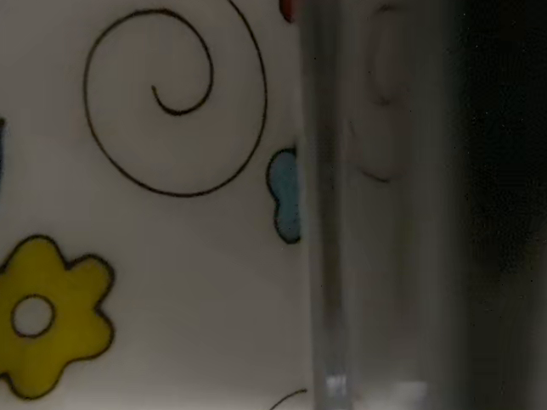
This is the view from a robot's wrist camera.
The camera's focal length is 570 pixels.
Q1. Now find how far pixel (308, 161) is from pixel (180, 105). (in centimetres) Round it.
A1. Straight line: 4 cm.

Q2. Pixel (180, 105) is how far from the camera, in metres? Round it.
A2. About 0.15 m from the camera.

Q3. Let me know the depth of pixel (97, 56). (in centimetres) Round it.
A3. It's roughly 14 cm from the lens.

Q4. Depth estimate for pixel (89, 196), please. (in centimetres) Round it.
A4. That's 14 cm.

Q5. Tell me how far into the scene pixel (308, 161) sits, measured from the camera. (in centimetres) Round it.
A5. The depth is 17 cm.

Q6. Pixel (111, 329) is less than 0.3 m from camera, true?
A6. Yes

